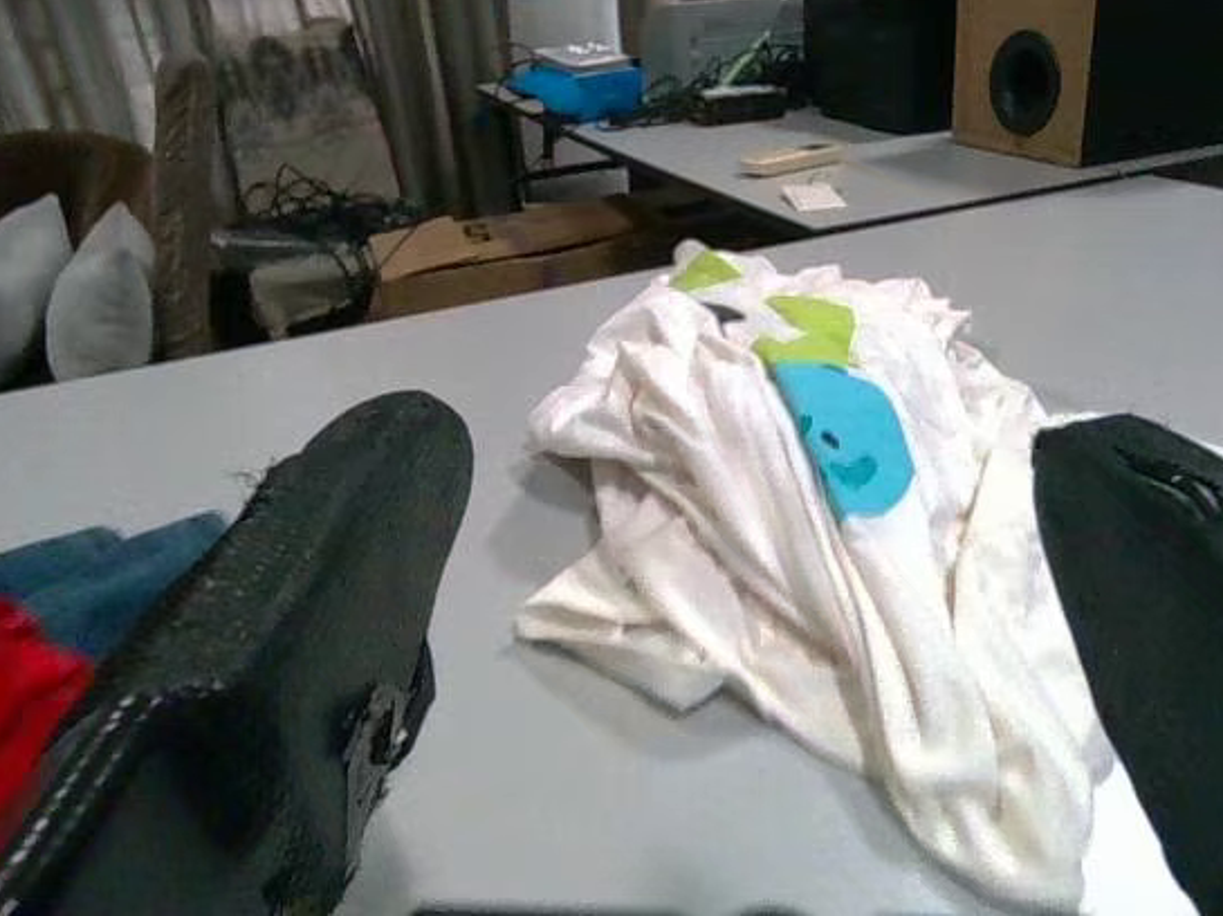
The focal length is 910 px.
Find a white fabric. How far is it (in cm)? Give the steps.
Pixel: (102, 310)
Opposite edges: (52, 291), (151, 291)
Span in pixels = 151 - 52 = 99 px
Actual span: about 13.6 cm
Distance from the camera = focal length * actual span / span in pixels = 910 * 13.6 / 99 = 125.0 cm
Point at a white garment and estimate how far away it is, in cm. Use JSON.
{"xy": [896, 634], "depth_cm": 29.9}
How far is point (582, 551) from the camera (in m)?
0.408
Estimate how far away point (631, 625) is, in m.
0.351
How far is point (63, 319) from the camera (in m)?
1.241
